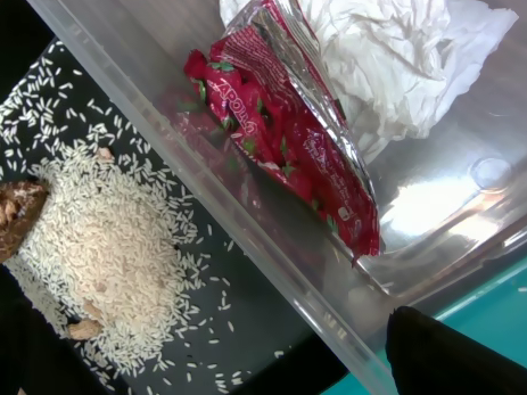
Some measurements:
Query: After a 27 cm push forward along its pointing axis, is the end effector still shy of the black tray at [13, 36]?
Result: No.
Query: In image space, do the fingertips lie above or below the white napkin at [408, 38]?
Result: Below.
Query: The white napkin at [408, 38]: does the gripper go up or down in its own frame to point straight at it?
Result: Up.
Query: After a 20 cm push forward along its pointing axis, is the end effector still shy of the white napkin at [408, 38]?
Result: No.
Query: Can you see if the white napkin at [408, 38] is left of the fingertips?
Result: No.
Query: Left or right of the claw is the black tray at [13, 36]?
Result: Left.
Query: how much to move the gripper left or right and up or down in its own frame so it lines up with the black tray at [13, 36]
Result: 12.1 cm left; 5.8 cm up.
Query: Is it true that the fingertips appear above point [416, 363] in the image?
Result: Yes.
